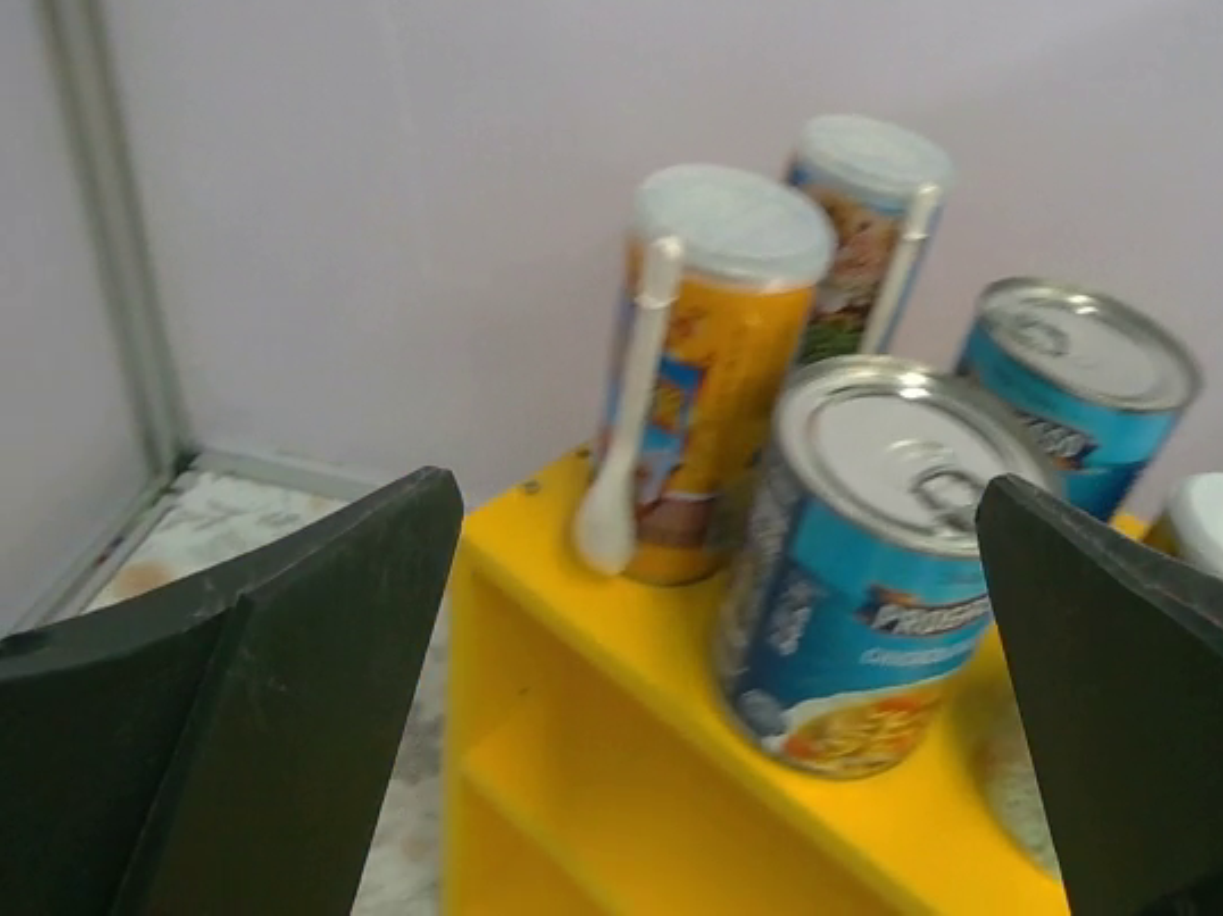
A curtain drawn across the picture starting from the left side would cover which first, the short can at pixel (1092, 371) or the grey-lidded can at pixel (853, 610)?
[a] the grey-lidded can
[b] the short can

a

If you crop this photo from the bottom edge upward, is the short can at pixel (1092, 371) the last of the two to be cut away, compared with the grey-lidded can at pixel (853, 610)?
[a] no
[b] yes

b

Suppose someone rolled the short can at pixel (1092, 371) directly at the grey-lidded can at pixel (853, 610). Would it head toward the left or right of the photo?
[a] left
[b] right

a

